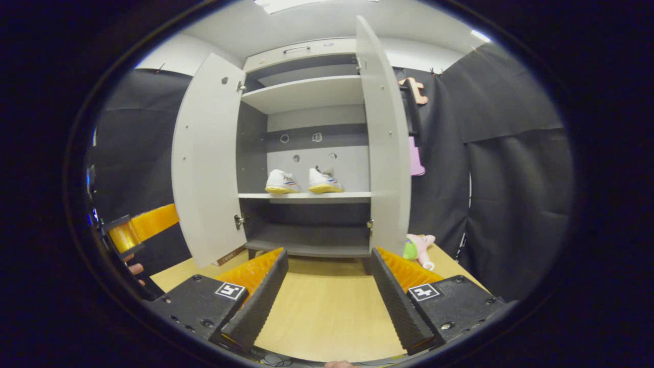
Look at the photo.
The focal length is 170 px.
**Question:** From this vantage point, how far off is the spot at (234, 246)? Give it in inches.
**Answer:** Approximately 18 inches.

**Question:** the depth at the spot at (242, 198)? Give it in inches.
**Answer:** That's 21 inches.

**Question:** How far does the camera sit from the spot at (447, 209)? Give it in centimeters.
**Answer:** The camera is 87 centimeters from the spot at (447, 209).

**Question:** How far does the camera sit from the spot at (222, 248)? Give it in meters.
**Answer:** Close to 0.41 meters.

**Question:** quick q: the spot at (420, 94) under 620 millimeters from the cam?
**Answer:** No.

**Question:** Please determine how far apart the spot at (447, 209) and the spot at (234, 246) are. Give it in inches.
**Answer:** ~47 inches

